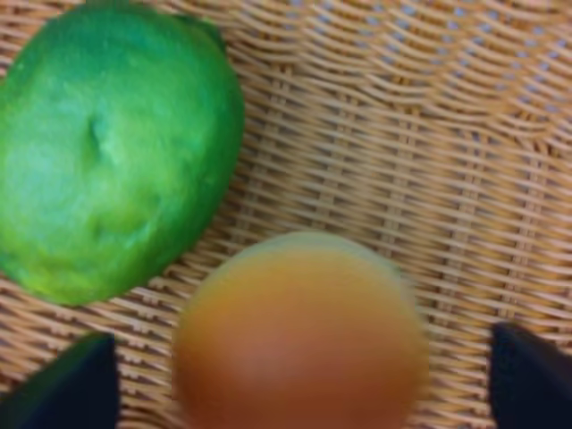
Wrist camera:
1. With respect to the gripper, is the tan basket near (409, 130) located on the left or on the right?
Right.
